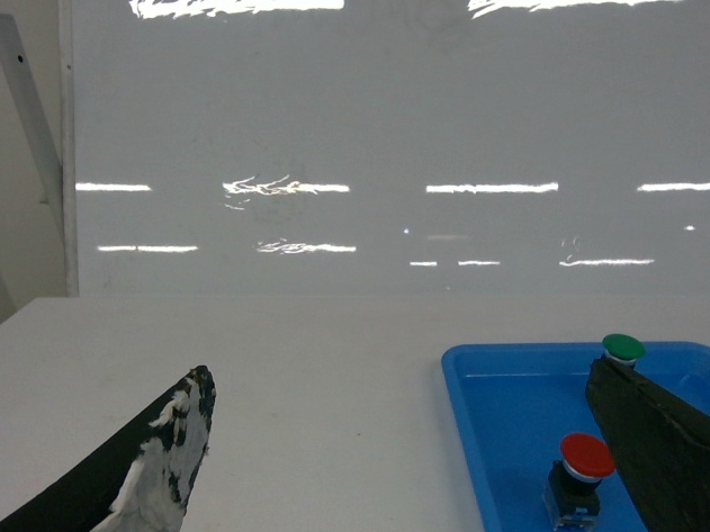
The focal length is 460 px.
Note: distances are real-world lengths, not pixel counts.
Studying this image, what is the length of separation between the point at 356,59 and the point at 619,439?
0.646 metres

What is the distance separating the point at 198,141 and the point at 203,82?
81mm

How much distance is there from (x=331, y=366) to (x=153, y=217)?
36.7 centimetres

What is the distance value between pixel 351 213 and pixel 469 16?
318 mm

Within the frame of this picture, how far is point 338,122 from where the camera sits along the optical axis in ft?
2.160

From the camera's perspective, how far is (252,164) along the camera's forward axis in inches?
26.34

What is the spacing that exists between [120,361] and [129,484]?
537 millimetres

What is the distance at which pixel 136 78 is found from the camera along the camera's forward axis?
655 mm

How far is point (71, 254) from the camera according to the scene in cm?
68.6

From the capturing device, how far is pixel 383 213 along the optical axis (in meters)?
0.677

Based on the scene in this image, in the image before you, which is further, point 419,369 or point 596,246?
point 596,246

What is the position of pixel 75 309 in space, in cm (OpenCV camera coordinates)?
(-39.1, 6.2, 64.1)

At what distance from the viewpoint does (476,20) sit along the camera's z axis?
0.632m

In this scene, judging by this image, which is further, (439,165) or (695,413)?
(439,165)

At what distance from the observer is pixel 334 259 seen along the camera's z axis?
27.07 inches

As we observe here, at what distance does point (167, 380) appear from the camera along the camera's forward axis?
506 mm

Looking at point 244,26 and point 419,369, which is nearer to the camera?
point 419,369

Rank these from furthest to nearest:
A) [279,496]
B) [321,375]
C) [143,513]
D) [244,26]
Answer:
[244,26] → [321,375] → [279,496] → [143,513]

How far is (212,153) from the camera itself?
0.668 metres

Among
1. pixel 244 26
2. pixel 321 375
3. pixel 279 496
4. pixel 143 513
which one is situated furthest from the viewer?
pixel 244 26

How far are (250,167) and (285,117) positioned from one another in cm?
8.7

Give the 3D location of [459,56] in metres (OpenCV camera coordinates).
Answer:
(0.147, -0.295, 0.642)

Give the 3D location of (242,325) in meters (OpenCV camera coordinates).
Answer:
(-0.147, 0.079, 0.597)
